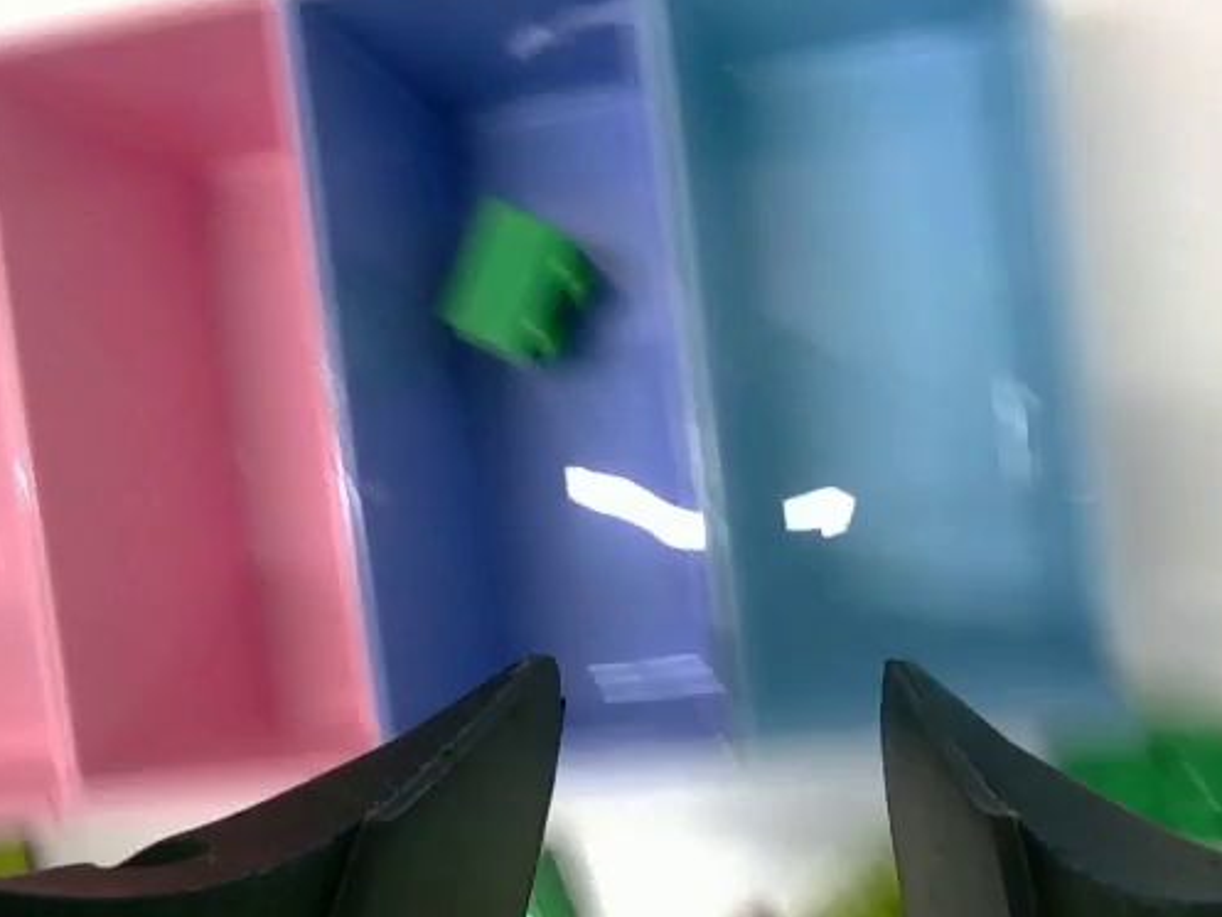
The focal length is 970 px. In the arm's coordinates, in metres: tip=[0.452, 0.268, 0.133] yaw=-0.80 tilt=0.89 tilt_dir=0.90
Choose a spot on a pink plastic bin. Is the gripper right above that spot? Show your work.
Pink plastic bin: pixel (138, 136)
Going straight down, the gripper lands at: (755, 658)
Gap right in the picture ≈ -0.159 m
Gap up in the picture ≈ 0.123 m
Picture right, in the arm's axes = (cos(yaw), sin(yaw)) = (cos(-0.80), sin(-0.80)) = (0.697, -0.717)
Picture up, in the arm's axes = (-sin(yaw), cos(yaw)) = (0.717, 0.697)
Move = gap right × picture right + gap up × picture up = -0.159 × (0.697, -0.717) + 0.123 × (0.717, 0.697) = (-0.023, 0.200) m
Goal = tip + move = (0.452, 0.268) + (-0.023, 0.200) = (0.429, 0.468) m
Distance to move = √((-0.023)² + 0.200²) = 0.201 m
Lined up (within 0.02 m)? 0.201 ≥ 0.02, so no
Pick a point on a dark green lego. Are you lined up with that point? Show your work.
Dark green lego: pixel (522, 283)
Going straight down, the gripper lands at: (755, 658)
Gap right in the picture ≈ -0.060 m
Gap up in the picture ≈ 0.083 m
Picture right, in the arm's axes = (cos(yaw), sin(yaw)) = (cos(-0.80), sin(-0.80)) = (0.697, -0.717)
Picture up, in the arm's axes = (-sin(yaw), cos(yaw)) = (0.717, 0.697)
Move = gap right × picture right + gap up × picture up = -0.060 × (0.697, -0.717) + 0.083 × (0.717, 0.697) = (0.018, 0.101) m
Goal = tip + move = (0.452, 0.268) + (0.018, 0.101) = (0.470, 0.369) m
Distance to move = √(0.018² + 0.101²) = 0.103 m
Lined up (within 0.02 m)? 0.103 ≥ 0.02, so no
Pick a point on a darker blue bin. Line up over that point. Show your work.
Darker blue bin: pixel (527, 505)
Going straight down, the gripper lands at: (755, 658)
Gap right in the picture ≈ -0.071 m
Gap up in the picture ≈ 0.033 m
Picture right, in the arm's axes = (cos(yaw), sin(yaw)) = (cos(-0.80), sin(-0.80)) = (0.697, -0.717)
Picture up, in the arm's axes = (-sin(yaw), cos(yaw)) = (0.717, 0.697)
Move = gap right × picture right + gap up × picture up = -0.071 × (0.697, -0.717) + 0.033 × (0.717, 0.697) = (-0.026, 0.074) m
Goal = tip + move = (0.452, 0.268) + (-0.026, 0.074) = (0.426, 0.342) m
Distance to move = √((-0.026)² + 0.074²) = 0.078 m
Lined up already (within 0.02 m)? 0.078 ≥ 0.02, so no
